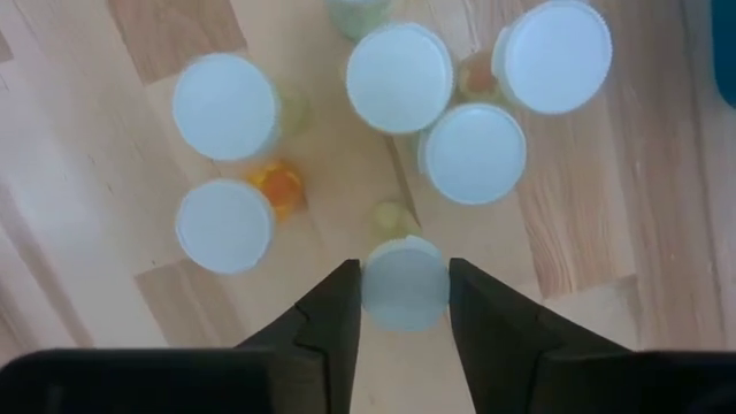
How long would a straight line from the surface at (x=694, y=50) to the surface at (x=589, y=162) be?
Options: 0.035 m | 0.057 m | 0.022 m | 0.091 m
0.057 m
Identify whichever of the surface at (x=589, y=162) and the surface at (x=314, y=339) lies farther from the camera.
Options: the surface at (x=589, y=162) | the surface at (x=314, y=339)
the surface at (x=589, y=162)
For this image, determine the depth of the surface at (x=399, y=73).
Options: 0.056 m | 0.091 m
0.091 m
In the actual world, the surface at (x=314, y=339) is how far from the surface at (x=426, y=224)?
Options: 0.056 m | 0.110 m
0.110 m
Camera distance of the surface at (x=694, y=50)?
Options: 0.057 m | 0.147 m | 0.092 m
0.147 m
